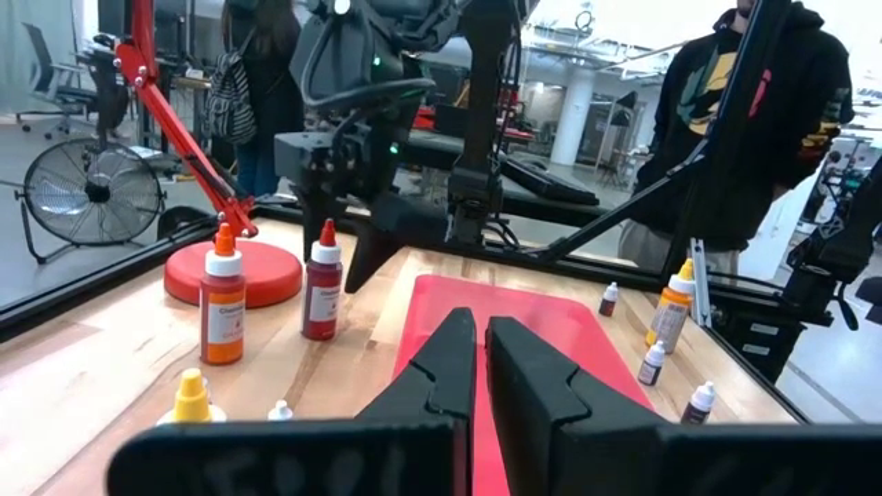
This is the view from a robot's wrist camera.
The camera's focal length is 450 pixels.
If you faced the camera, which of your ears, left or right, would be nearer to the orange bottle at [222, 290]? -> Right
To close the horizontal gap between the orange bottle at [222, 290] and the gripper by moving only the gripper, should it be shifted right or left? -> Left
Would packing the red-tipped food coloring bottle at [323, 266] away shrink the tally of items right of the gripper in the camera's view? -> No
